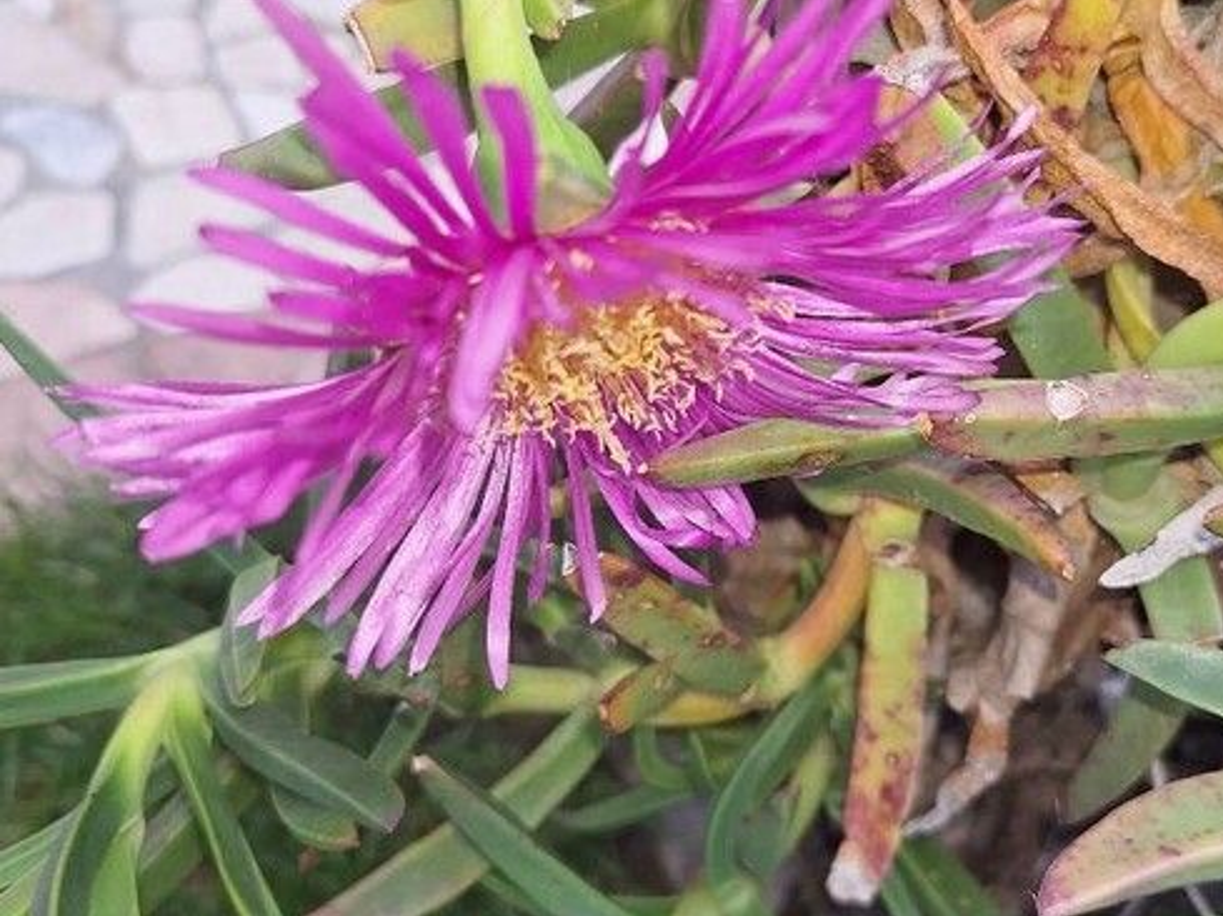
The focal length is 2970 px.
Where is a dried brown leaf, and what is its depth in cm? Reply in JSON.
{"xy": [1099, 178], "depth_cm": 31.2}
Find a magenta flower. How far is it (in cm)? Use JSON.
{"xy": [571, 326], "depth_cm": 27.1}
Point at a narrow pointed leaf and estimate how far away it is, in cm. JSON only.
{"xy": [1131, 411], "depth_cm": 30.5}
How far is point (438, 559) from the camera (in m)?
0.286
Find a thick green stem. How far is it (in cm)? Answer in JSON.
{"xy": [508, 58], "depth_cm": 26.5}
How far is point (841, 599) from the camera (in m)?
0.386
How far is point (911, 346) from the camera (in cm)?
29.8
